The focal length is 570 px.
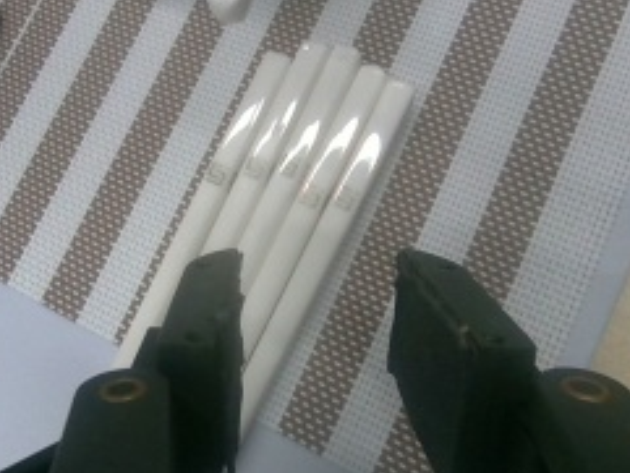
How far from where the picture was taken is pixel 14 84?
0.155 metres

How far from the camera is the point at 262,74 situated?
0.140m

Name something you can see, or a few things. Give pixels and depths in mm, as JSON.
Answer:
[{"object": "striped mat", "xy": [497, 139], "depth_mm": 139}]

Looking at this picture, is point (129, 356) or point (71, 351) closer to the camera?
point (129, 356)

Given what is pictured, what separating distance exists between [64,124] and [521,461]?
0.447ft

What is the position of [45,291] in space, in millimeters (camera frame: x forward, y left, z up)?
(140, 69, -14)

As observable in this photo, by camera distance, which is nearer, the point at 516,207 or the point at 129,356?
the point at 129,356

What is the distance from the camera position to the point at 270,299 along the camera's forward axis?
0.129 m

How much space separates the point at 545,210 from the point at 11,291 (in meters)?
0.133

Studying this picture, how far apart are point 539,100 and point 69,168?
0.392 ft

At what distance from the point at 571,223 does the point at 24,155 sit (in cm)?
13.9

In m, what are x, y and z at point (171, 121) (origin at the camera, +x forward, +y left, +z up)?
(0.148, 0.038, 0.030)

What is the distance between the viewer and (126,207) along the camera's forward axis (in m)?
0.143

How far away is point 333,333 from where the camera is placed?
131 millimetres

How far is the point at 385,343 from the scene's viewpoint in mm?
130

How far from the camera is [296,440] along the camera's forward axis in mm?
126

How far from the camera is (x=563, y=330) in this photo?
0.419ft
